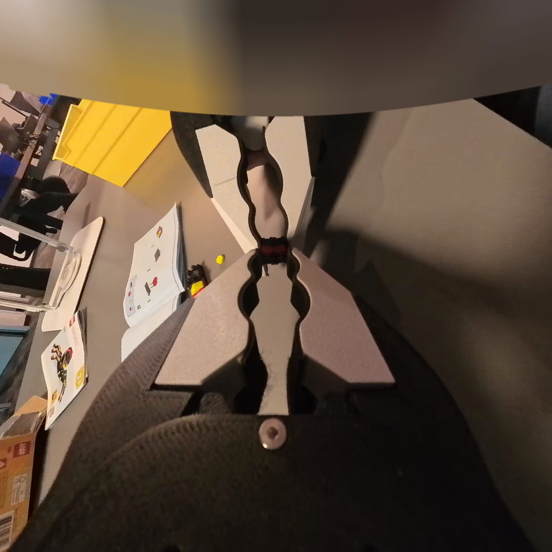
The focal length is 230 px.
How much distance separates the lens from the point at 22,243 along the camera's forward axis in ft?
8.080

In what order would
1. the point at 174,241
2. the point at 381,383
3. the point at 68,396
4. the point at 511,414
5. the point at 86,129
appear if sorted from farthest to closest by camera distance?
1. the point at 86,129
2. the point at 68,396
3. the point at 174,241
4. the point at 511,414
5. the point at 381,383

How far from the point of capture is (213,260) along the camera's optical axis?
0.780ft

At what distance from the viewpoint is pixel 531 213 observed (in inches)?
4.44

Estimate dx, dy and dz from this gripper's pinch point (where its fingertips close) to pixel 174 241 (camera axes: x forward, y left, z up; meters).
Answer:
(0.128, 0.123, 0.027)

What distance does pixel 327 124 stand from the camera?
20.6 cm

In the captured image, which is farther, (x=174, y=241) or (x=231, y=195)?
(x=174, y=241)

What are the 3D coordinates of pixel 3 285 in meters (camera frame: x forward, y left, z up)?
(2.027, 2.384, -0.084)

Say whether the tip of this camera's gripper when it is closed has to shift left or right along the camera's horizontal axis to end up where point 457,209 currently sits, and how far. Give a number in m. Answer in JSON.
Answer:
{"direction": "right", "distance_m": 0.102}

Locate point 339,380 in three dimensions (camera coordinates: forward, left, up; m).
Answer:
(0.065, -0.018, -0.029)

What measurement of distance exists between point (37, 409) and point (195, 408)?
46.6 centimetres

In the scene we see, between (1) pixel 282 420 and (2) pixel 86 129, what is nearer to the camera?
(1) pixel 282 420

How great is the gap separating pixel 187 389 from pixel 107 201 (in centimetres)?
57.7

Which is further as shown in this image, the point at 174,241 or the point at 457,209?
the point at 174,241

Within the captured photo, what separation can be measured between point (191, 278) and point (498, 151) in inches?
9.45

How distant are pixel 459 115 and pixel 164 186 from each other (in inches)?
14.18

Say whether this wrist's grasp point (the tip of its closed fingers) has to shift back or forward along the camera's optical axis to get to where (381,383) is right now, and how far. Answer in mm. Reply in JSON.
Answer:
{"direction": "back", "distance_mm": 88}

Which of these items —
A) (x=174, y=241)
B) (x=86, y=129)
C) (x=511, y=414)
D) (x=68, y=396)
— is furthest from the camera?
(x=86, y=129)

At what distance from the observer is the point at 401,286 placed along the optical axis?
13.5 centimetres

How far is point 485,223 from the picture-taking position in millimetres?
122

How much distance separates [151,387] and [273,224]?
166 millimetres

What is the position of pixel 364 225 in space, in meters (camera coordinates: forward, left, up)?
(0.159, -0.060, 0.035)

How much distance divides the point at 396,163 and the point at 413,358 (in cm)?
14.2

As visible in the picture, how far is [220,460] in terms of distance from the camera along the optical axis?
0.151 feet

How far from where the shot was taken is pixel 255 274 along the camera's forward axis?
4.61 inches

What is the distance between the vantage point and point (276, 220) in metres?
0.206

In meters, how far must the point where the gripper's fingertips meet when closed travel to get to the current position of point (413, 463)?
0.121
